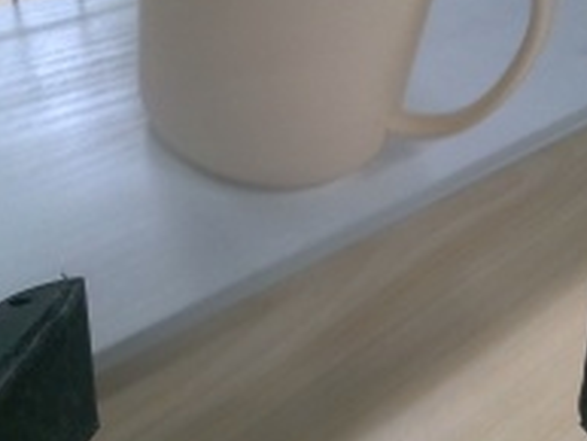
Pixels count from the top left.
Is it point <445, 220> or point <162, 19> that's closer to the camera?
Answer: Point <162, 19>
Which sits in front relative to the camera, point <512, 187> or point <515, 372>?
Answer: Point <515, 372>
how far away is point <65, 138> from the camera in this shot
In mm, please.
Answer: 206 mm
